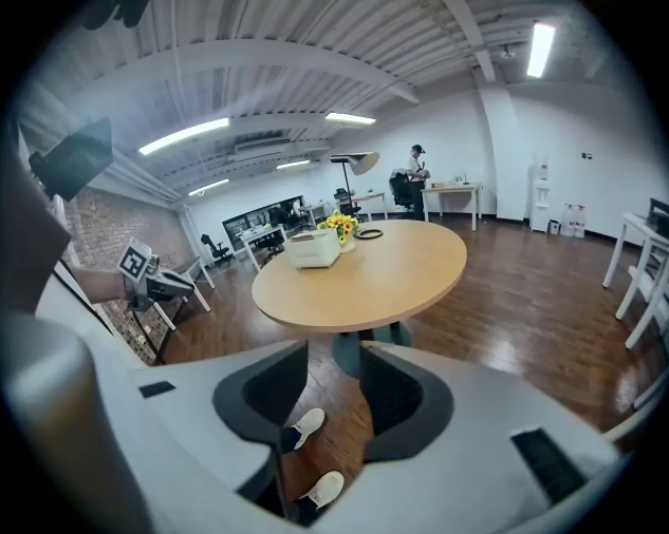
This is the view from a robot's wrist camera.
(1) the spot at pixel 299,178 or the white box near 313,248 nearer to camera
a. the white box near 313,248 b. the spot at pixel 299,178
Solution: a
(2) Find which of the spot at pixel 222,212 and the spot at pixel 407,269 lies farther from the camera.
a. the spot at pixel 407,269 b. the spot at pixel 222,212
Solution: b
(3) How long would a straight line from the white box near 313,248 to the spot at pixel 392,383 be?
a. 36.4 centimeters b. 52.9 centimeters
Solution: b
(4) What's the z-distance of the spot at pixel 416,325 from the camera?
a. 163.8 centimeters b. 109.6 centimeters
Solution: b
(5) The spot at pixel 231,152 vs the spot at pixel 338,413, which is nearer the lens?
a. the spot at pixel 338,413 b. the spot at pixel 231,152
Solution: a
